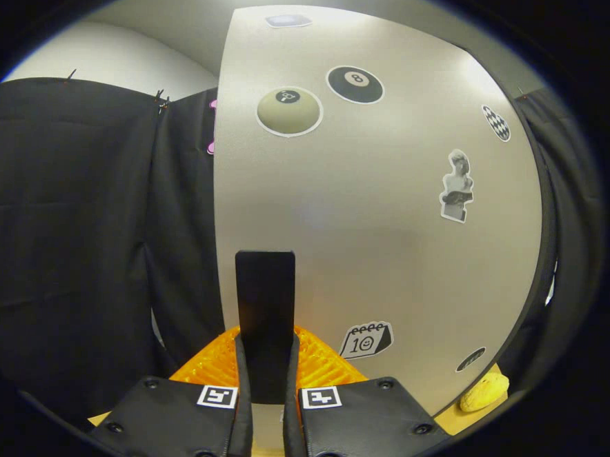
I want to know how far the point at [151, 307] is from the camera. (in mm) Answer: 904 mm.
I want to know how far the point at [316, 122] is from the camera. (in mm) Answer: 137 mm.
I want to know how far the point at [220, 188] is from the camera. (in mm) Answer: 135 mm.
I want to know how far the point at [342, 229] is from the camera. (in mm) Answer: 143 mm.
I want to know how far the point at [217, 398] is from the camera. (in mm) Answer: 48 mm.
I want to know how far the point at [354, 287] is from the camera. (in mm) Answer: 147 mm.
